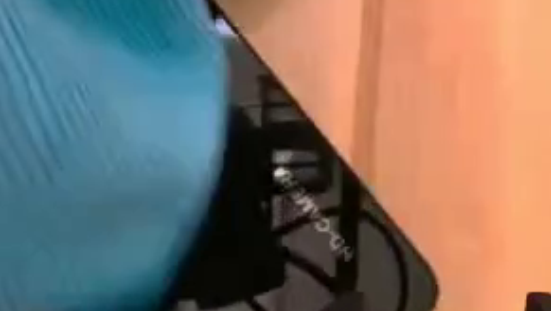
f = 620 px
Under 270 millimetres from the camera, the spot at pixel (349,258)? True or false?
true
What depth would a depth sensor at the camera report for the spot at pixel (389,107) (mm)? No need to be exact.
170
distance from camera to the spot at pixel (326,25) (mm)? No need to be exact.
178
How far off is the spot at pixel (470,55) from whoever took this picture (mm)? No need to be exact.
177
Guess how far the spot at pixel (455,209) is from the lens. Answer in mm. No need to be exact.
160
